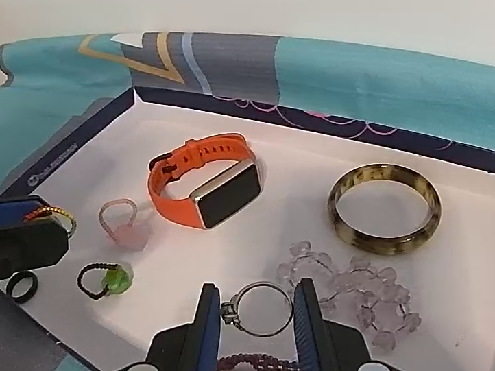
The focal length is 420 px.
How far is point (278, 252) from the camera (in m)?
0.213
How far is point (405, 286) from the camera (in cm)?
18.4
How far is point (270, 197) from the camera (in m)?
0.243
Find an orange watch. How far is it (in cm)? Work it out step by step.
Pixel: (237, 184)
Edges: (155, 208), (253, 155)
Size in the image = √((253 - 155)² + (208 - 155)²) = 111 px
True size ≈ 6.3 cm
Depth = focal length · true size / size in the image = 420 · 6.3 / 111 = 23.8 cm
